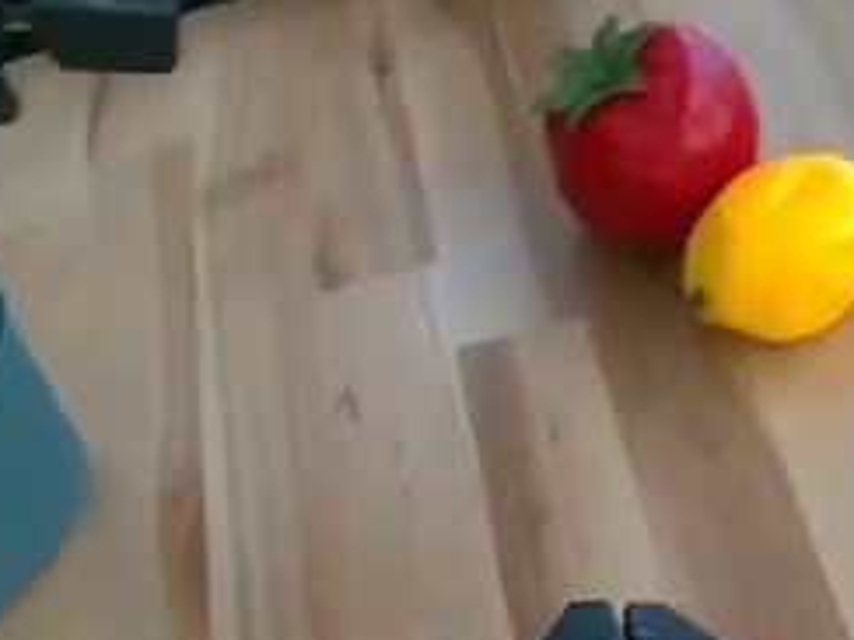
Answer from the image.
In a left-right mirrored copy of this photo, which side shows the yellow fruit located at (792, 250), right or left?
left
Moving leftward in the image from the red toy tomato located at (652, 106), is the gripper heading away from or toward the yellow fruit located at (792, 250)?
away from
